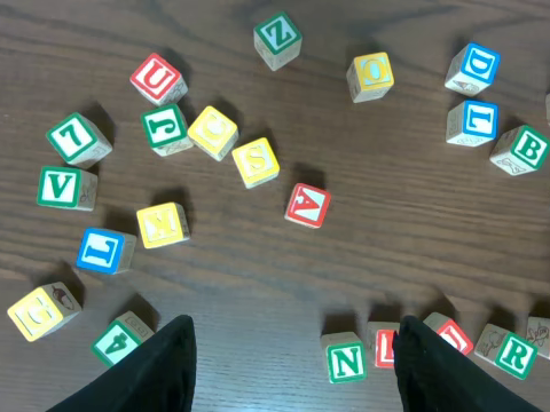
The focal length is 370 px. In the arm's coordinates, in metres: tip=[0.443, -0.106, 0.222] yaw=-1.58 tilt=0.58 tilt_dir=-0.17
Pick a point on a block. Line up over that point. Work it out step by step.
Block: at (44, 310)
Spot straight below the gripper: (263, 274)
Offset right in the image ≈ -0.163 m
Offset up in the image ≈ -0.025 m
Image right, in the arm's axes = (cos(yaw), sin(yaw)) = (cos(-1.58), sin(-1.58)) = (-0.009, -1.000)
Image up, in the arm's axes = (-sin(yaw), cos(yaw)) = (1.000, -0.009)
Move = offset right × image right + offset up × image up = -0.163 × (-0.009, -1.000) + (-0.025) × (1.000, -0.009) = (-0.024, 0.163) m
Target = tip + move = (0.443, -0.106) + (-0.024, 0.163) = (0.419, 0.057) m
Length of the move = √((-0.024)² + 0.163²) = 0.165 m
Lined up already (within 0.02 m)? 0.165 ≥ 0.02, so no
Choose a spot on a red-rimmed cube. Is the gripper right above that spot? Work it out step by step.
Red-rimmed cube: at (156, 79)
Spot straight below the gripper: (263, 274)
Offset right in the image ≈ -0.089 m
Offset up in the image ≈ 0.155 m
Image right, in the arm's axes = (cos(yaw), sin(yaw)) = (cos(-1.58), sin(-1.58)) = (-0.009, -1.000)
Image up, in the arm's axes = (-sin(yaw), cos(yaw)) = (1.000, -0.009)
Move = offset right × image right + offset up × image up = -0.089 × (-0.009, -1.000) + 0.155 × (1.000, -0.009) = (0.156, 0.088) m
Target = tip + move = (0.443, -0.106) + (0.156, 0.088) = (0.599, -0.018) m
Length of the move = √(0.156² + 0.088²) = 0.179 m
Lined up (within 0.02 m)? 0.179 ≥ 0.02, so no
